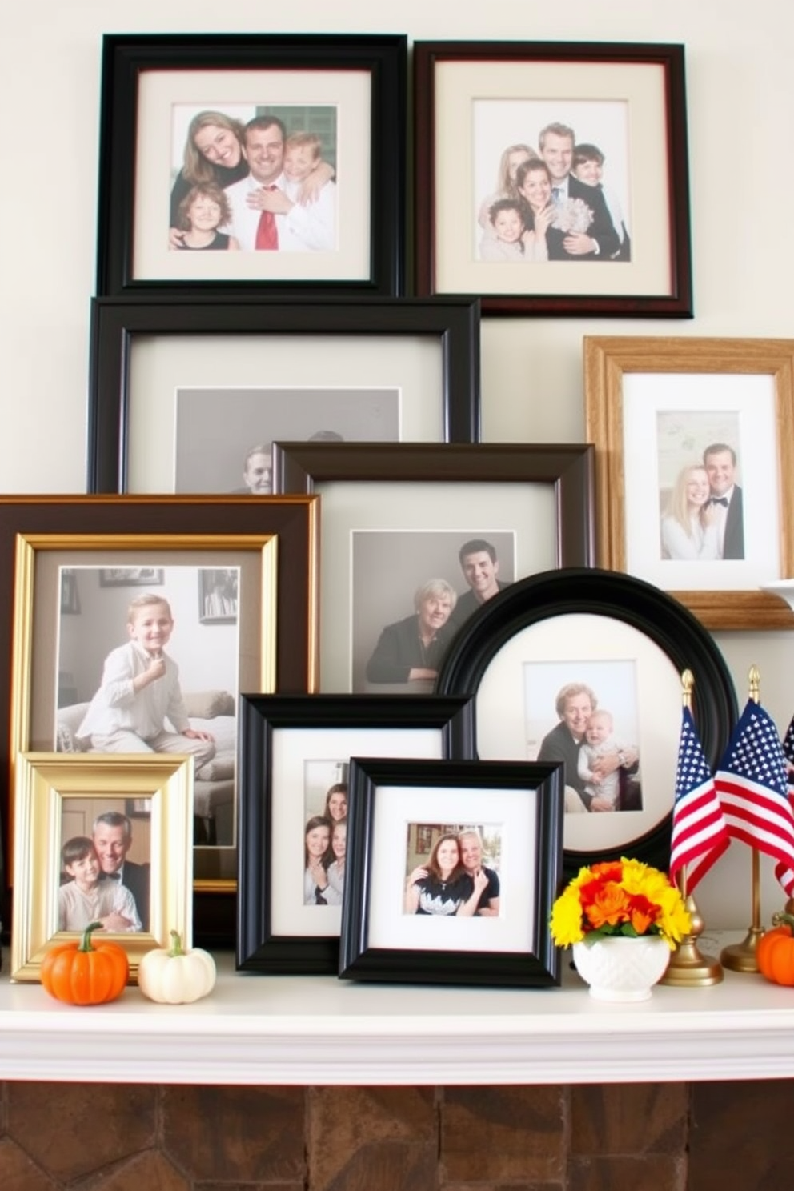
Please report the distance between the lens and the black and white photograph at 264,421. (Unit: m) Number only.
1.69
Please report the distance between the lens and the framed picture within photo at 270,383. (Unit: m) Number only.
1.69
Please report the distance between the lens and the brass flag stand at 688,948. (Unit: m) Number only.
1.52
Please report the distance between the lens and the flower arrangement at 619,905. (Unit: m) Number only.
1.44
